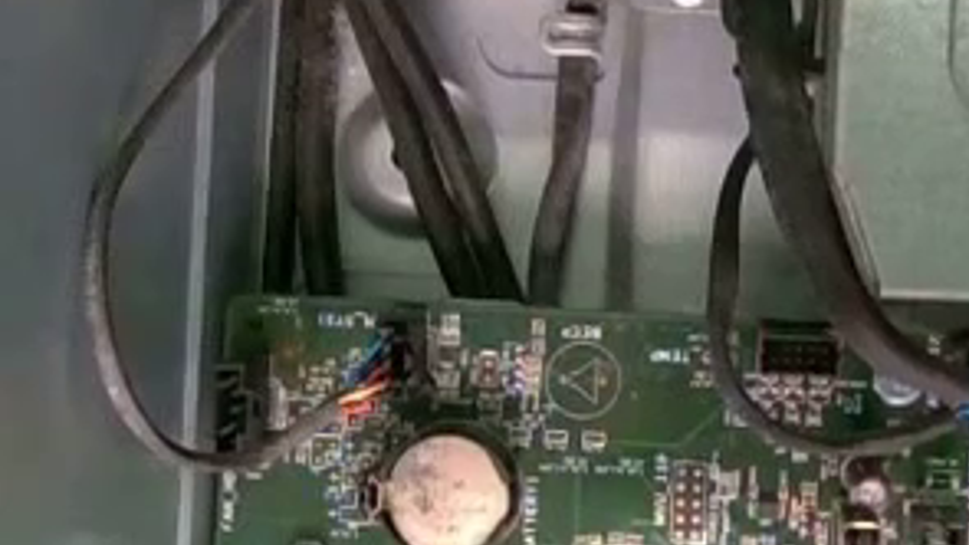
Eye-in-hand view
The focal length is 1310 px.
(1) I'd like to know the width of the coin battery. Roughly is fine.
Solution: 2 cm
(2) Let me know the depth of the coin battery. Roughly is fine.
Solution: 21 cm
